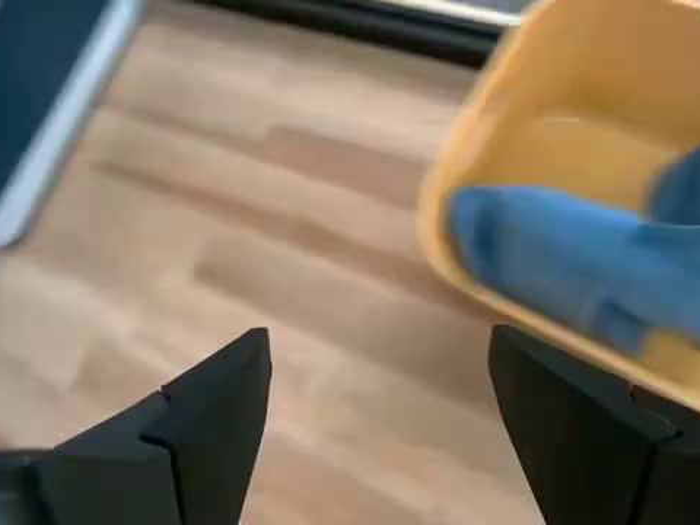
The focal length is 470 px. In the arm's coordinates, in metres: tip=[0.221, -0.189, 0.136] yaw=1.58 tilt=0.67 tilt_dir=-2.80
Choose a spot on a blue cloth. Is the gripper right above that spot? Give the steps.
Blue cloth: at (611, 263)
Where the gripper would land: (435, 372)
Gap right in the image ≈ 0.079 m
Gap up in the image ≈ 0.043 m
Image right, in the arm's axes = (cos(yaw), sin(yaw)) = (cos(1.58), sin(1.58)) = (-0.009, 1.000)
Image up, in the arm's axes = (-sin(yaw), cos(yaw)) = (-1.000, -0.009)
Move = gap right × image right + gap up × image up = 0.079 × (-0.009, 1.000) + 0.043 × (-1.000, -0.009) = (-0.044, 0.079) m
Target = tip + move = (0.221, -0.189) + (-0.044, 0.079) = (0.177, -0.110) m
Length of the move = √((-0.044)² + 0.079²) = 0.090 m
Lined up (within 0.02 m)? 0.090 ≥ 0.02, so no
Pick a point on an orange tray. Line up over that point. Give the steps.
Orange tray: at (627, 190)
Where the gripper would land: (435, 372)
Gap right in the image ≈ 0.106 m
Gap up in the image ≈ 0.094 m
Image right, in the arm's axes = (cos(yaw), sin(yaw)) = (cos(1.58), sin(1.58)) = (-0.009, 1.000)
Image up, in the arm's axes = (-sin(yaw), cos(yaw)) = (-1.000, -0.009)
Move = gap right × image right + gap up × image up = 0.106 × (-0.009, 1.000) + 0.094 × (-1.000, -0.009) = (-0.095, 0.105) m
Target = tip + move = (0.221, -0.189) + (-0.095, 0.105) = (0.126, -0.084) m
Length of the move = √((-0.095)² + 0.105²) = 0.142 m
Lined up already (within 0.02 m)? 0.142 ≥ 0.02, so no
